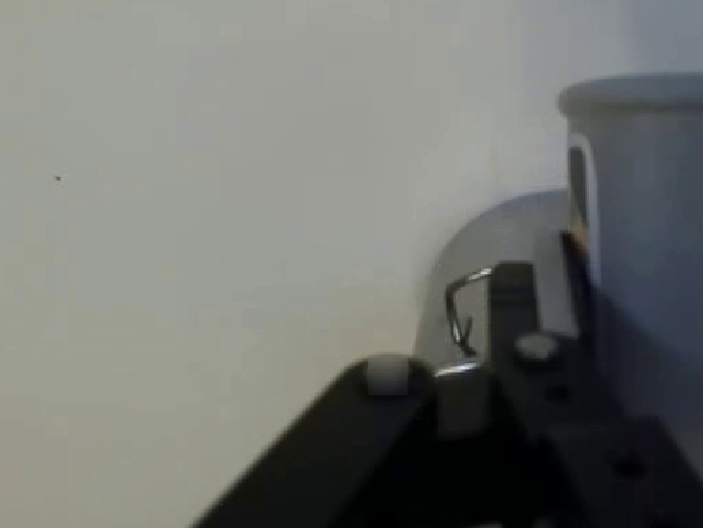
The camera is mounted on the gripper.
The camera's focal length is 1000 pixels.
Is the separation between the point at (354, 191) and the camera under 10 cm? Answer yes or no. No
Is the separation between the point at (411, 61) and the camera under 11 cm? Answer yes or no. No
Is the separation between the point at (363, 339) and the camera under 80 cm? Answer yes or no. Yes
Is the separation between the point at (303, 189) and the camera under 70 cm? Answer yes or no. Yes
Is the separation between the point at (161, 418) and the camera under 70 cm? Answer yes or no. Yes
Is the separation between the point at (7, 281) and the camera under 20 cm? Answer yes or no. No
